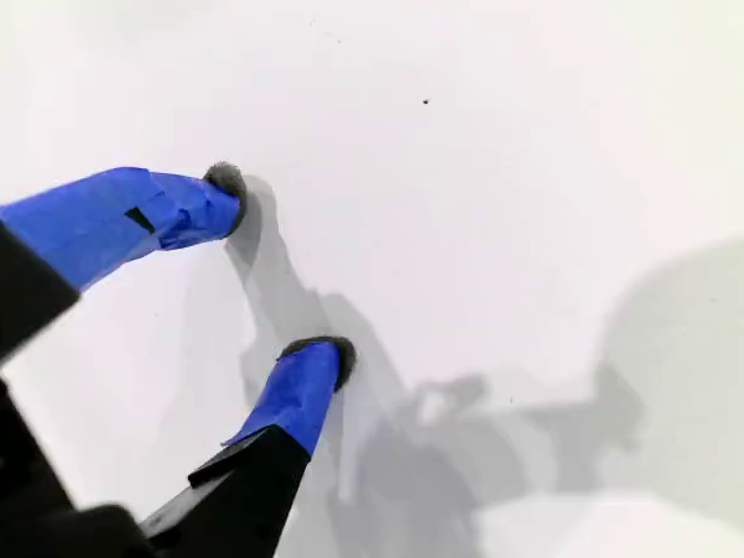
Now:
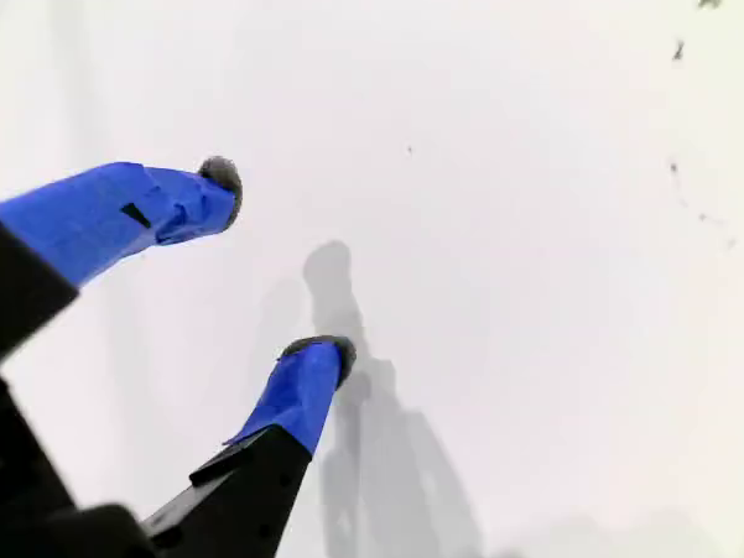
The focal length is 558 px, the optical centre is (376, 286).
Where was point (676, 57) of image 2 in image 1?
out of view
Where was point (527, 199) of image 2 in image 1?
[550, 127]
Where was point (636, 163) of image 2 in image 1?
[690, 67]
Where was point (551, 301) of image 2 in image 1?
[601, 243]
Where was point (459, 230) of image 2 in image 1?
[467, 176]
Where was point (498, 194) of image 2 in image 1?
[509, 125]
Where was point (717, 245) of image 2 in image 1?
out of view
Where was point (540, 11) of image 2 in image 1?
out of view
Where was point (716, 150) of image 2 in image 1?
out of view
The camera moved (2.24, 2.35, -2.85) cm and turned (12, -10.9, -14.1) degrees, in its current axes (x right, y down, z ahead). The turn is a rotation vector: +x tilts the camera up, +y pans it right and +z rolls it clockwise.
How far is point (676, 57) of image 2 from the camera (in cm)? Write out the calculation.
Same point in image 1: out of view, so can't triangulate
Depth ≈ 11.2 cm
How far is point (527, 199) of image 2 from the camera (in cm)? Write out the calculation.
Same point in image 1: (550, 127)
Lens distortion: small
With the camera's turn undone = (550, 127) rotated by (-12, 10.9, 14.1) degrees = (689, 301)
Parallax in x = 689 − 527 = 162 px
Pixels from centre = 689 − 376 = 313 px
Depth = (focal length × move right − pixels from centre × move ahead) / parallax = (558 × 2.24 − 313 × (-2.85)) / 162 = (1249.92 − (-892.05)) / 162 = 2141.97 / 162 = 13.2 cm
